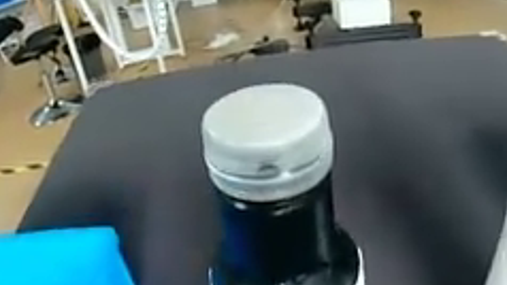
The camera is 26.4 cm above the table.
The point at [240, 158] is 19.2 cm above the table.
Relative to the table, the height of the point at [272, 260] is 15.3 cm.
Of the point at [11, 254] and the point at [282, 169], the point at [282, 169] is higher.
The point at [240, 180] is 18.5 cm above the table.
